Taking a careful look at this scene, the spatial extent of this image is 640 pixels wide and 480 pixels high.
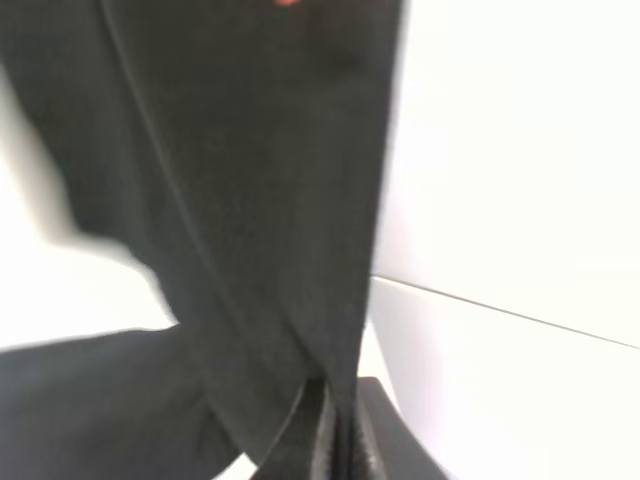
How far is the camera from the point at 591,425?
19.94 inches

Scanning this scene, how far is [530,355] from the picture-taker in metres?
0.520

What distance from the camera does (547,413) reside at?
539 mm

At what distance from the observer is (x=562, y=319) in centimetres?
47.6

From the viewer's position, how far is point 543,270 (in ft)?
1.536

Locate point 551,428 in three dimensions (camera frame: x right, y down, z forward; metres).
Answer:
(0.203, 0.166, 0.545)

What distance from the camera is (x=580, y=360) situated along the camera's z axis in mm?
483

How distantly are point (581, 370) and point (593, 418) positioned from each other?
0.153ft

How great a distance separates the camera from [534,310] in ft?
1.622

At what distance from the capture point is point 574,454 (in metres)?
0.538

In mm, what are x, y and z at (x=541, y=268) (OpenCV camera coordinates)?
(168, 21, 469)

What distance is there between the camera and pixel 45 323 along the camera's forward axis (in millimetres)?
340

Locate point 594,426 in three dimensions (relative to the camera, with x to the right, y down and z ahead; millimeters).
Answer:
(223, 152, 504)
